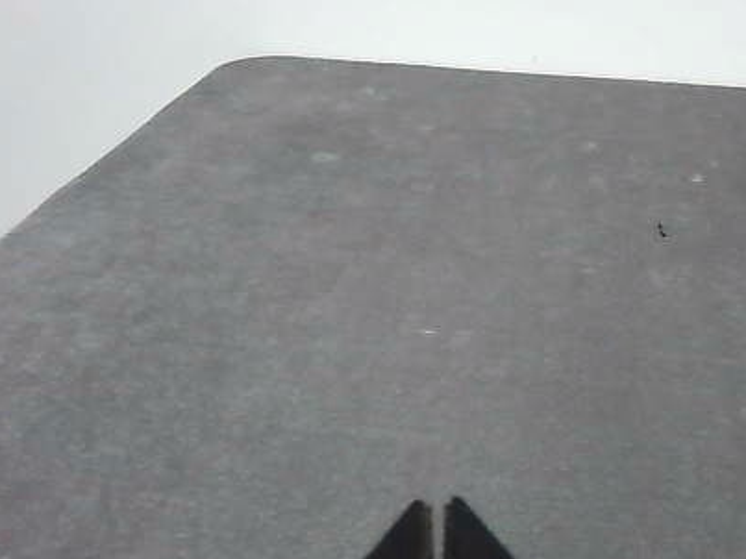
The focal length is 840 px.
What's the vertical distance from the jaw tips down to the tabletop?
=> ~11.4 cm
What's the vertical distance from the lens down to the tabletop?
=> ~20.7 cm
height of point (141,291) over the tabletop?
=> ~0.0 cm
